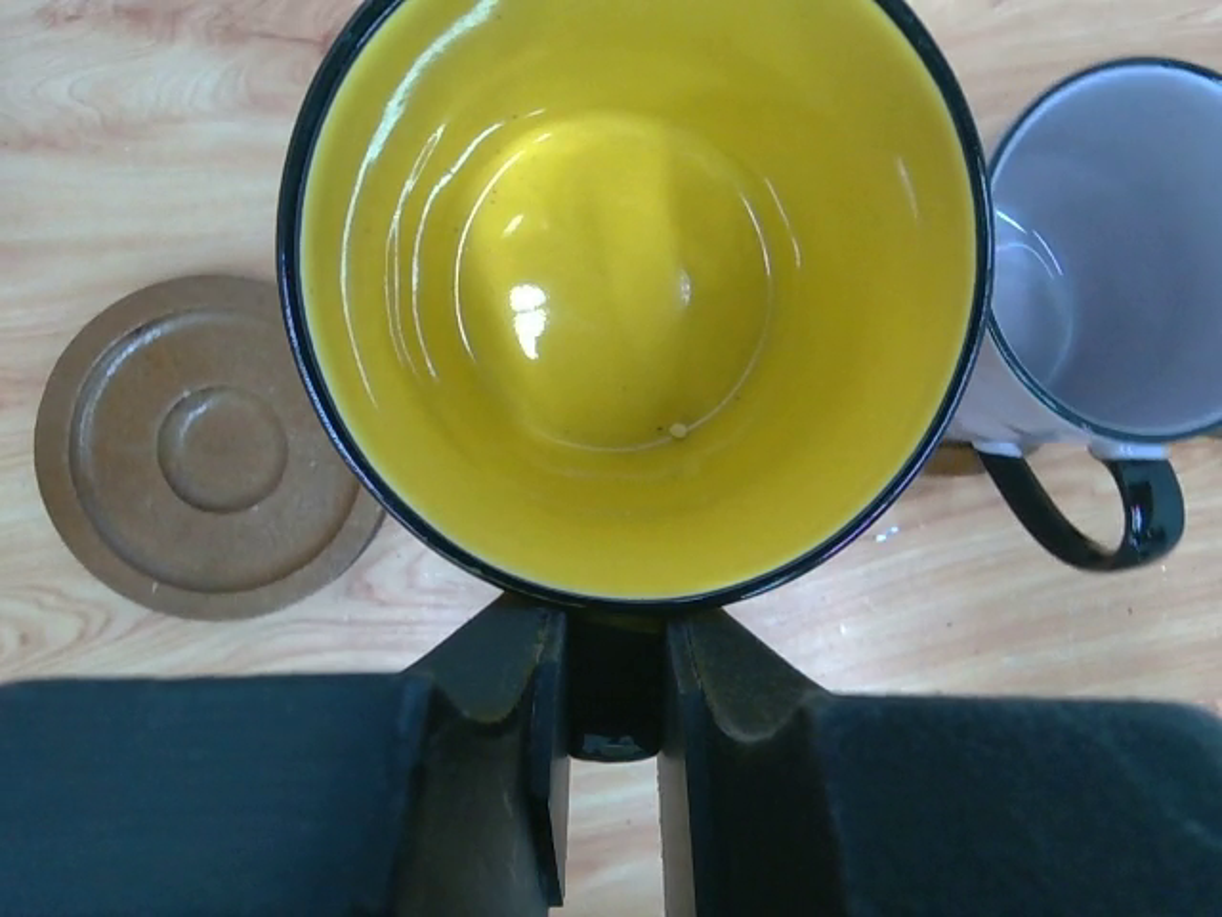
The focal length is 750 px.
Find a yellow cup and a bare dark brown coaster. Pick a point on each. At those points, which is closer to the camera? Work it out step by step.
Yellow cup: at (634, 268), depth ~ 12.6 cm
Bare dark brown coaster: at (197, 486), depth ~ 23.9 cm
Depths: 12.6 < 23.9
Closer to the camera: yellow cup
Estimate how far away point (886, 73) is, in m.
0.094
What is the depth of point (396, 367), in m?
0.108
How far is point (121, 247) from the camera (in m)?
0.241
